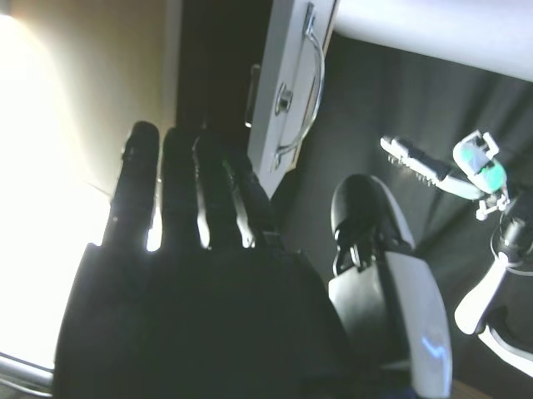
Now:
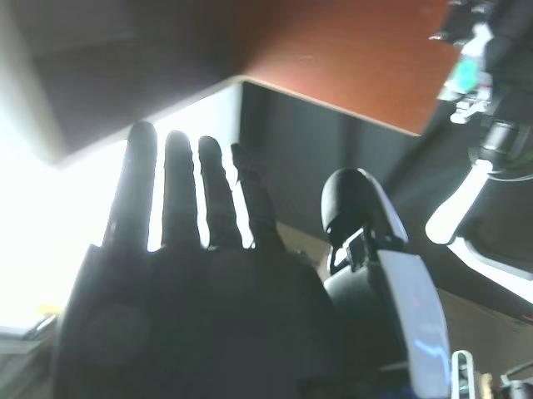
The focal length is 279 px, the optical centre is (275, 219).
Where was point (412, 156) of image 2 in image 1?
[430, 244]
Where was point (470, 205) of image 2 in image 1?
[493, 295]
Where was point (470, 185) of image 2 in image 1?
[492, 275]
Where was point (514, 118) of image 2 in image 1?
[526, 217]
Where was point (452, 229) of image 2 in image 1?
[478, 318]
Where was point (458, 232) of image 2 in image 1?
[484, 321]
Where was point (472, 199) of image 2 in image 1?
[495, 288]
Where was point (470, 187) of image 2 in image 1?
[492, 277]
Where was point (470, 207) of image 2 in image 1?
[494, 296]
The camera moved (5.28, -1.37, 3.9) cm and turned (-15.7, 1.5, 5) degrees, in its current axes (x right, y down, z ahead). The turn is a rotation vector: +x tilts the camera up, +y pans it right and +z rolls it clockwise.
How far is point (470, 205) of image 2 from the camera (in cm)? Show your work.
In image 1: (493, 295)
Lens distortion: too large to triangulate
Depth by eye ≈ 58.2 cm
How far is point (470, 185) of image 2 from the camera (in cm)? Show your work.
In image 1: (492, 275)
Lens distortion: too large to triangulate
Depth by eye ≈ 57.4 cm
